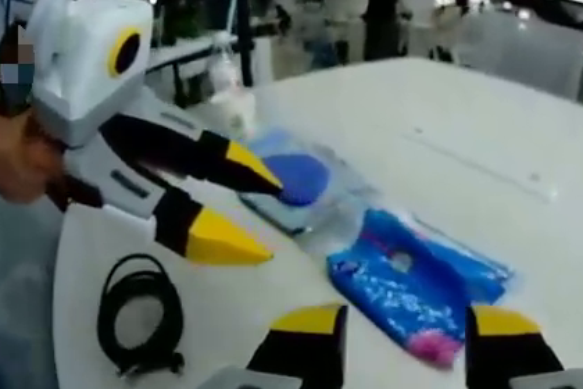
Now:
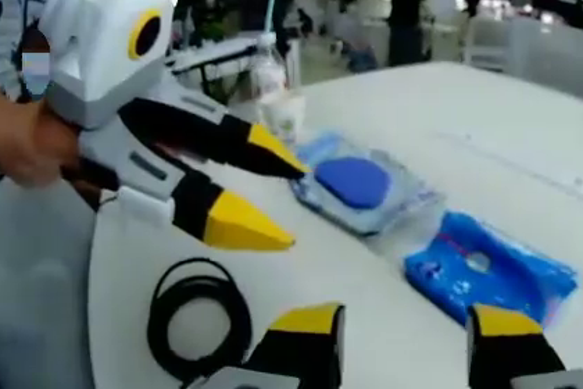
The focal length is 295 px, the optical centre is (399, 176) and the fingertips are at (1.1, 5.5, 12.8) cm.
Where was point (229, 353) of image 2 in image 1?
[162, 342]
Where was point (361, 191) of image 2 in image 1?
[299, 187]
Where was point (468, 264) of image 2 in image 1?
[391, 264]
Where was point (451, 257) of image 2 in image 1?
[374, 256]
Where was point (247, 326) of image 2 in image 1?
[179, 317]
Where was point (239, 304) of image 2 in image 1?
[172, 297]
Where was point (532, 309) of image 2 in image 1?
[453, 311]
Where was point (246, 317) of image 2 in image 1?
[178, 308]
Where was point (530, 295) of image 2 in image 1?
[455, 297]
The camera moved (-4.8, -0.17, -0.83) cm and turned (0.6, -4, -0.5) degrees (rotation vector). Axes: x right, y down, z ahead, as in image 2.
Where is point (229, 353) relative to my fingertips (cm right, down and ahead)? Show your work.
Match in image 1: (162, 342)
Lens distortion: too large to triangulate
Depth ≈ 15.3 cm
Right of the camera ≈ -11.9 cm
Down from the camera ≈ 12.3 cm
Offset = (right, down, depth) - fingertips = (-11.9, 12.3, 15.3) - (1.1, 5.5, 12.8) = (-13.0, 6.8, 2.5) cm
Between the fingers? no
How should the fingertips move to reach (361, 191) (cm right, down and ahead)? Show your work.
Match in image 1: (299, 187)
Lens distortion: too large to triangulate
Depth ≈ 32.8 cm
Right of the camera = (x - centre x) × depth / focal length = (361 - 399) × 32.8 / 295 = -4.2 cm
Down from the camera = (y - centre y) × depth / focal length = (191 - 176) × 32.8 / 295 = 1.7 cm
Offset = (right, down, depth) - fingertips = (-4.2, 1.7, 32.8) - (1.1, 5.5, 12.8) = (-5.3, -3.8, 20.0) cm
Between the fingers? no
